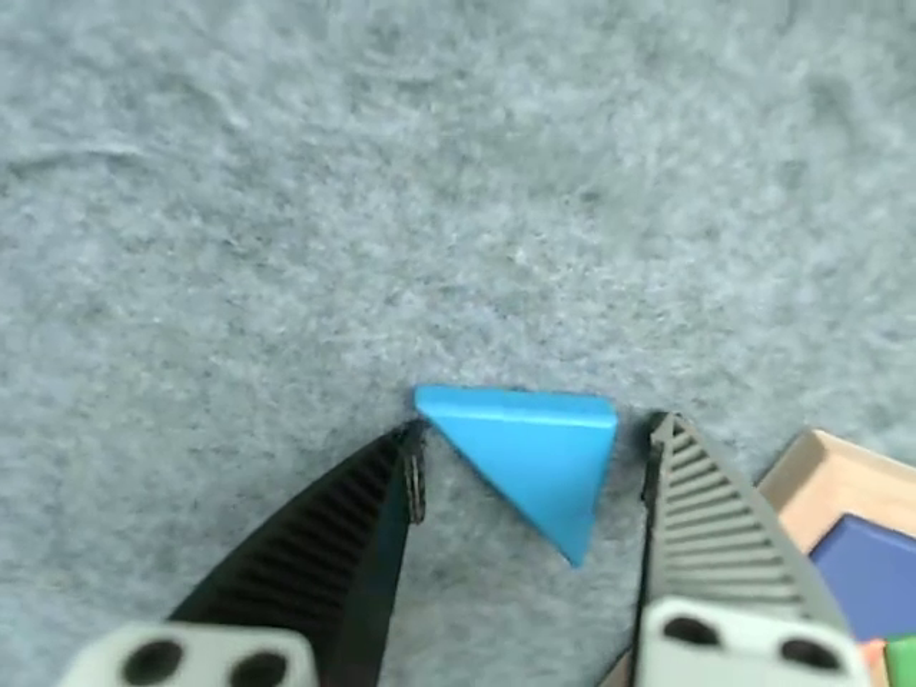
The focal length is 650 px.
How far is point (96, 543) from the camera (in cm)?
13.4
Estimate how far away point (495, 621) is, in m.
0.144
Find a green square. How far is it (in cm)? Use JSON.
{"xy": [902, 647], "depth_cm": 13.0}
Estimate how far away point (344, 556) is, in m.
0.093
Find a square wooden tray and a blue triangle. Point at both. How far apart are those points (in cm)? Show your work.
Square wooden tray: at (827, 478), depth ≈ 11.3 cm
Blue triangle: at (538, 447), depth ≈ 11.2 cm
Offset in the image plane ≈ 5.1 cm
Depth offset = 11.3 - 11.2 = 0.1 cm
Straight-line distance = √(offset in the image plane² + depth offset²) = √(5.1² + 0.1²) = 5.1 cm
